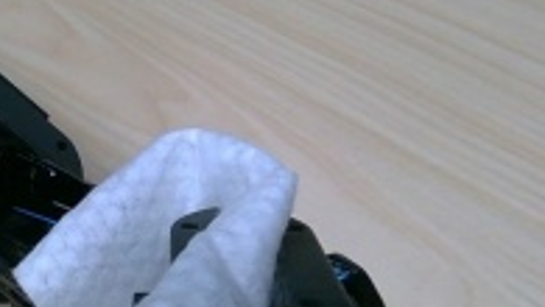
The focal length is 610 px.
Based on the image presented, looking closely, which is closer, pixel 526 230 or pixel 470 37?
pixel 526 230

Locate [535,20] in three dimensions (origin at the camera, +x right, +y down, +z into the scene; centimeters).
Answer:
(11.2, -5.7, 29.3)

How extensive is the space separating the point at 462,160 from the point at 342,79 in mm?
61

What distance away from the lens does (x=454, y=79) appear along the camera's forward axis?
0.27 meters

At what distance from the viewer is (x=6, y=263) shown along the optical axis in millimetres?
141

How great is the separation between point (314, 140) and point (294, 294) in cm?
15.6

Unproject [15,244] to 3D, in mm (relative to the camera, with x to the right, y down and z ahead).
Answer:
(-63, 22, 141)

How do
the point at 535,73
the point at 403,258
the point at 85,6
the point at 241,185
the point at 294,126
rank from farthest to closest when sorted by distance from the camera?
the point at 85,6, the point at 535,73, the point at 294,126, the point at 403,258, the point at 241,185

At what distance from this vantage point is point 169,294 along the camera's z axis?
0.08 meters

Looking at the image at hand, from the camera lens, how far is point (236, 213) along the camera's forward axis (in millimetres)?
101

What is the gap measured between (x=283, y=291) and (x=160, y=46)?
0.702 feet

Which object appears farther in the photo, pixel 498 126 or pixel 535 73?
pixel 535 73

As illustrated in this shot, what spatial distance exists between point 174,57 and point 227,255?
0.20m

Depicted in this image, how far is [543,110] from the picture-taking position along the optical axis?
9.91 inches

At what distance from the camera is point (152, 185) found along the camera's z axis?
0.385 feet

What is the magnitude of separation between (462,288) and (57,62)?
196mm

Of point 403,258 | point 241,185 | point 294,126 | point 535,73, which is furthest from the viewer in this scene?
point 535,73

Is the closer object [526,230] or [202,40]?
[526,230]

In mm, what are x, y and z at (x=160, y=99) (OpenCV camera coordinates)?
(-48, -23, 257)

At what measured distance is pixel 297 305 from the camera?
8.3 centimetres

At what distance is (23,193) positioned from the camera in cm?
14.7

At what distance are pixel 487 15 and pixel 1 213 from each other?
23.6cm

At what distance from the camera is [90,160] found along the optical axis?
0.23 meters
